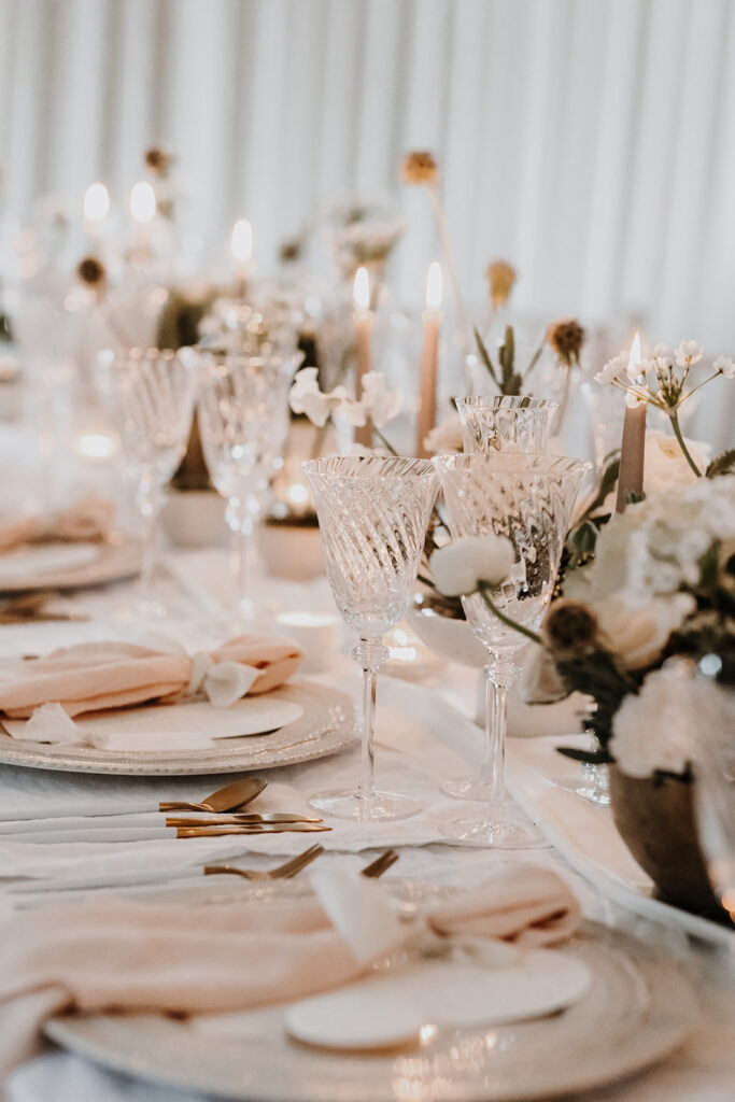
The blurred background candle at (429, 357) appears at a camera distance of 54.6 inches.
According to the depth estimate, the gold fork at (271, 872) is 36.1 inches from the camera.
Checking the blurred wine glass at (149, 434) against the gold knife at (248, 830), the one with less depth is the gold knife.
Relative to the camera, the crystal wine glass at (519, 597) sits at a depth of 39.3 inches.
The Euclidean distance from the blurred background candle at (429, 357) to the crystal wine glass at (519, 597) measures 16.6 inches.
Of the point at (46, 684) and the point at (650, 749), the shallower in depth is the point at (650, 749).
